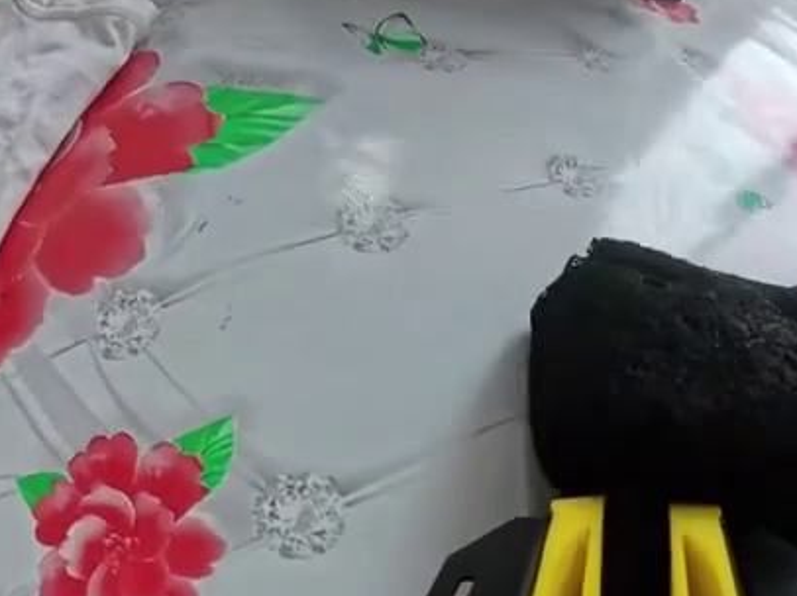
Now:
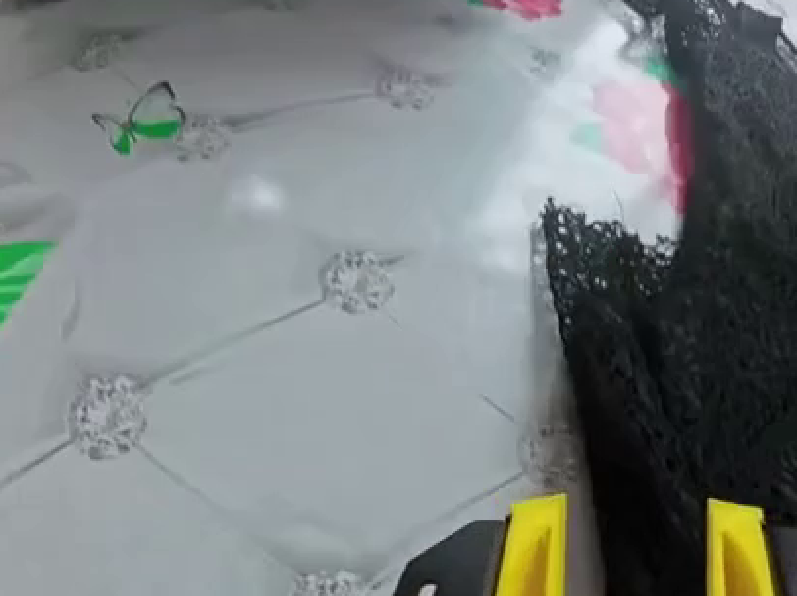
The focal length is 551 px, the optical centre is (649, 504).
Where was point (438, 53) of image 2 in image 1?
[613, 36]
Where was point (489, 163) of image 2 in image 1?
[664, 121]
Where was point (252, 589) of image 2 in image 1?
[488, 370]
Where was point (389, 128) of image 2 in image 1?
[589, 83]
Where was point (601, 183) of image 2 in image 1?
[743, 151]
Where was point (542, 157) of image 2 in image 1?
[701, 125]
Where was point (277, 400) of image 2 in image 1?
[518, 243]
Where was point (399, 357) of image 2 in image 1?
[610, 235]
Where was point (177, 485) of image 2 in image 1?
[431, 283]
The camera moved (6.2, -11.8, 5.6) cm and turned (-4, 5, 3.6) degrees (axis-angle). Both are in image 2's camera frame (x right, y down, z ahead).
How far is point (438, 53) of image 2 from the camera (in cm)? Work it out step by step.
Same point in image 1: (613, 36)
Lens distortion: too large to triangulate
Depth ≈ 30.2 cm
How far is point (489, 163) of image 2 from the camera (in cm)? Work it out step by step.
Same point in image 1: (664, 121)
Lens distortion: too large to triangulate
Depth ≈ 30.8 cm
